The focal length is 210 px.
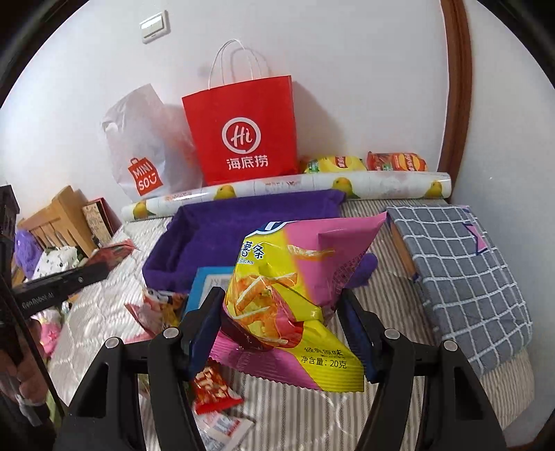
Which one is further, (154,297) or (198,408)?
(154,297)

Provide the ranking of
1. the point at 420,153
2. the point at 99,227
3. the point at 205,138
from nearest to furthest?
1. the point at 205,138
2. the point at 420,153
3. the point at 99,227

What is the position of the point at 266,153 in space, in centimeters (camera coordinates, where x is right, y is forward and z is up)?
(-3.2, 43.8, 17.8)

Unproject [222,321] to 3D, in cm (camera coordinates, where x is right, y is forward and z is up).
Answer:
(-3.1, 10.2, -4.5)

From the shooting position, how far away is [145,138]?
37.2cm

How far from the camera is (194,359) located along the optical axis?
0.217 ft

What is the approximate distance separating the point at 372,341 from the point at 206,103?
0.467 m

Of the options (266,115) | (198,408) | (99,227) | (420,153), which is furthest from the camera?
(99,227)

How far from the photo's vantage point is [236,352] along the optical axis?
0.100 metres

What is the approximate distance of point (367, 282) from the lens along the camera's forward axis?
297 mm

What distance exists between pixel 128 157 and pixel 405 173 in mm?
664

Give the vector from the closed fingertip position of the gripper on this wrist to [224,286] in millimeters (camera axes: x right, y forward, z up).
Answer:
(-70, 117, -25)

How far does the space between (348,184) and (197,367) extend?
426 mm

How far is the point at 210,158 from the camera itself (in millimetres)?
453

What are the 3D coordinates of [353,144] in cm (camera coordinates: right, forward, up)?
(19.9, 52.7, 25.0)

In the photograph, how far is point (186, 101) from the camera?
35.4 cm

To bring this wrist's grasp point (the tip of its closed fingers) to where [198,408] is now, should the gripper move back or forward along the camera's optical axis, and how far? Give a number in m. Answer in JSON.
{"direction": "forward", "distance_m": 0.034}

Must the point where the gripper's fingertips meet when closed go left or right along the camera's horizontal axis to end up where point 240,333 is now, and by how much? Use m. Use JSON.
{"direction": "left", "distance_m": 0.021}

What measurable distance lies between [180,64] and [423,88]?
0.648 meters

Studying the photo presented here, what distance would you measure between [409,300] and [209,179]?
1.605 feet

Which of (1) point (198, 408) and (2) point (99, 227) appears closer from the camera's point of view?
(1) point (198, 408)

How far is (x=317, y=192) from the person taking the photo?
427 mm

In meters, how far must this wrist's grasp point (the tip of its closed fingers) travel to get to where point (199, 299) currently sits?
0.153

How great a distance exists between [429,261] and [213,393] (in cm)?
33.5

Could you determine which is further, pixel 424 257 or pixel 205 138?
pixel 205 138

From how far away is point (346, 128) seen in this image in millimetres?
499

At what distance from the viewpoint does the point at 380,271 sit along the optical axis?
0.311 m
